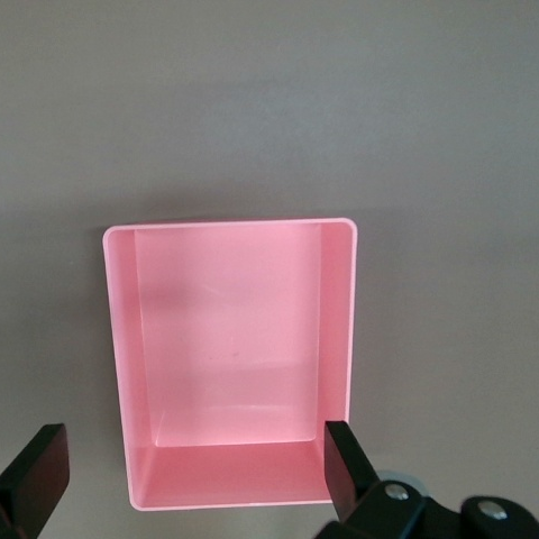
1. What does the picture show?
An empty pink square container sits on a plain grey surface, with black gripper fingers at the bottom of the view.
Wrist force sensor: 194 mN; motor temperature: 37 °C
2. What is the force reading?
The wrist force sensor reads 194 mN.
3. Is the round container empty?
The container is actually square-shaped rather than round, and it is empty.
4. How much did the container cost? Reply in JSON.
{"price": null, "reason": "can't tell from the photo"}
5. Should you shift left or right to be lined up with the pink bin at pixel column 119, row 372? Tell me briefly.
Going by the photo, left.
